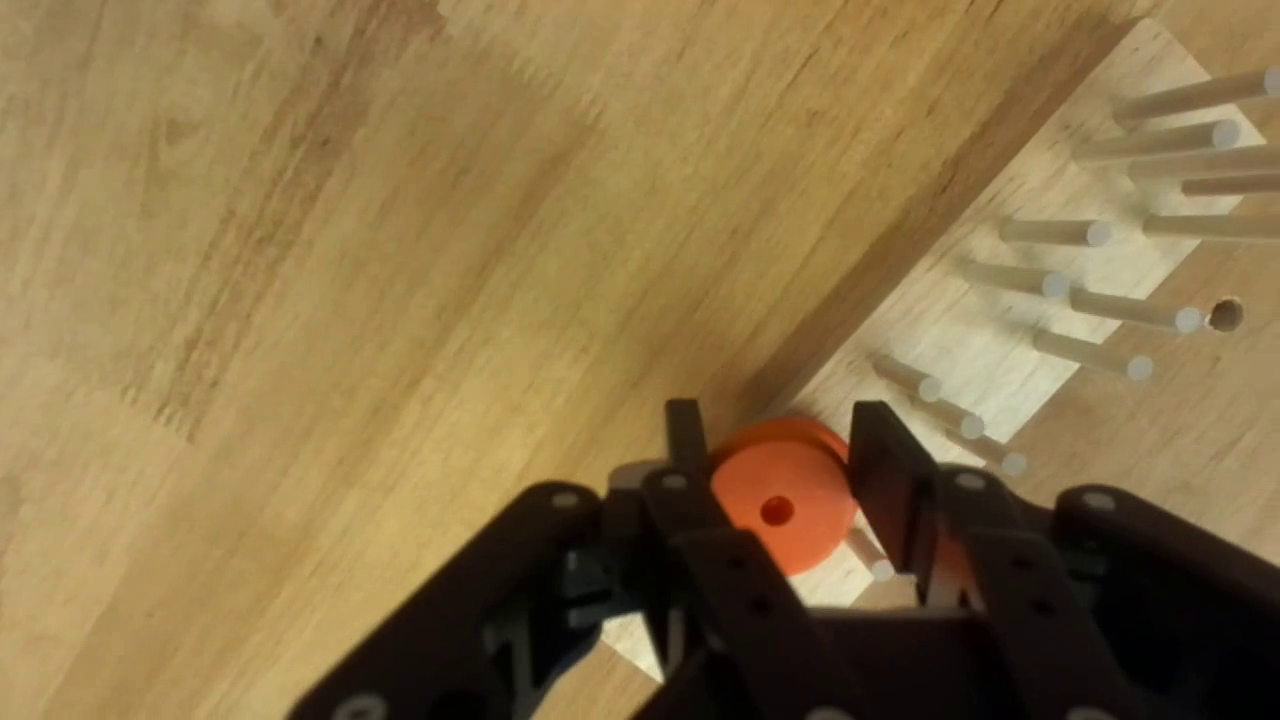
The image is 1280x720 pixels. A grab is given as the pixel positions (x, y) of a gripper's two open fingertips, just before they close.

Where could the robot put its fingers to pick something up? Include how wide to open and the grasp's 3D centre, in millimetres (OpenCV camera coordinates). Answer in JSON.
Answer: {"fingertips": [[898, 446], [973, 366]], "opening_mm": 28, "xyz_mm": [77, 11, 194]}

